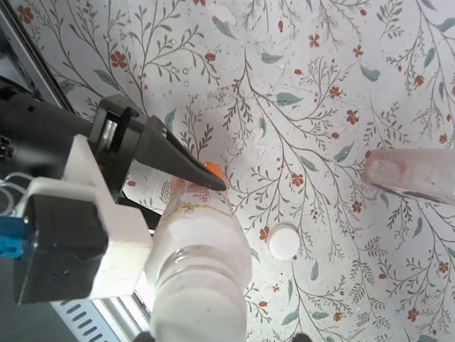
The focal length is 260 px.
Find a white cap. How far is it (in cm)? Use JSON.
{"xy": [283, 241], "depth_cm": 31.8}
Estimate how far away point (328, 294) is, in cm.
34.8
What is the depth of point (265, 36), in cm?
28.6
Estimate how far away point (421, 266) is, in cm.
36.0
